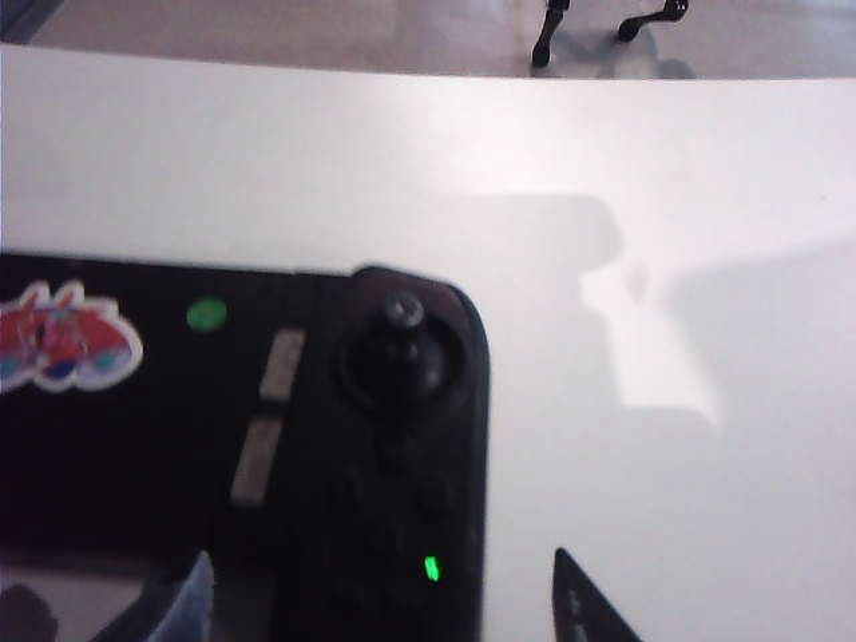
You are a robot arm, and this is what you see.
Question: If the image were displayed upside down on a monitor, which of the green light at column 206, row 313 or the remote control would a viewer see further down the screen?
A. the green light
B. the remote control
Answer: A

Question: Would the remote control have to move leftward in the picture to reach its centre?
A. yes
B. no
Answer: B

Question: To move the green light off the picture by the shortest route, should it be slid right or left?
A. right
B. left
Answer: B

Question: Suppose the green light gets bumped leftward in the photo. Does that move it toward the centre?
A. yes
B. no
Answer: B

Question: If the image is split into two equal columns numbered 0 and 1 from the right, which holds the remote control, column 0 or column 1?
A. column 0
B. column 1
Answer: B

